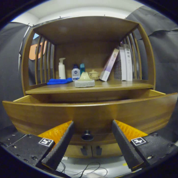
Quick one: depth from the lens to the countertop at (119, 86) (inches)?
10.8 in

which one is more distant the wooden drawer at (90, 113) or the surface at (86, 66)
The surface at (86, 66)

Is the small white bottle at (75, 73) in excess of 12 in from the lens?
Yes

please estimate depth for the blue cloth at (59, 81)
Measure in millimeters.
442 mm

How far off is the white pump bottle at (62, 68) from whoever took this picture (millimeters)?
494 mm

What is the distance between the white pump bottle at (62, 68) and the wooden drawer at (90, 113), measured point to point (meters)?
0.449 m

